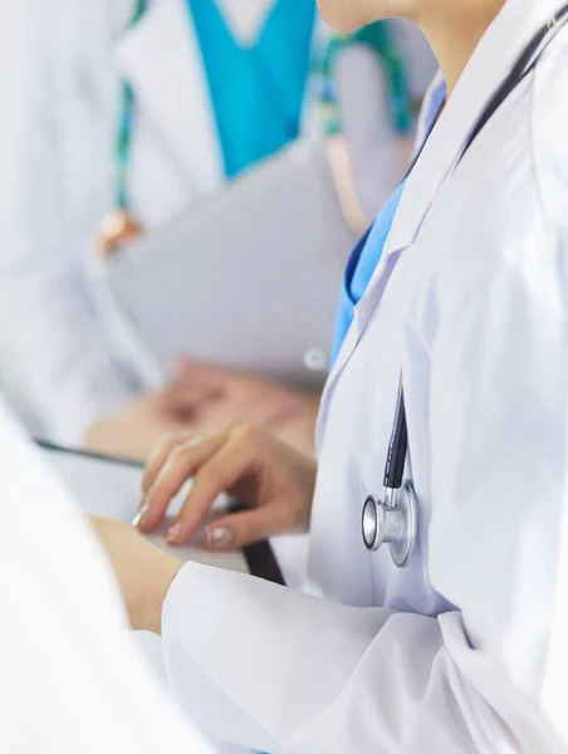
Operator: how about the stethoscope chest piece, is it farther than 0.4 m from the camera
Answer yes or no.
Robot: Yes
Operator: Range to the surface at (473, 583)? A rough figure will do.
Robot: 0.75 m
Operator: What distance is the surface at (538, 553) from the camera at? A rough figure will do.
Robot: 0.73 m
Operator: Guess how far the surface at (549, 248) is from the lens. A rough figure will do.
Robot: 0.72 m
Operator: If I drew a straight line from the surface at (473, 583) to the stethoscope chest piece at (392, 523), how long would it be? A rough figure will do.
Robot: 0.08 m
Operator: i need the depth for the surface at (490, 327)
A rough figure will do.
Robot: 0.73 m
Operator: The surface at (490, 327) is how far from the surface at (538, 553)? A rough figure will do.
Robot: 0.11 m
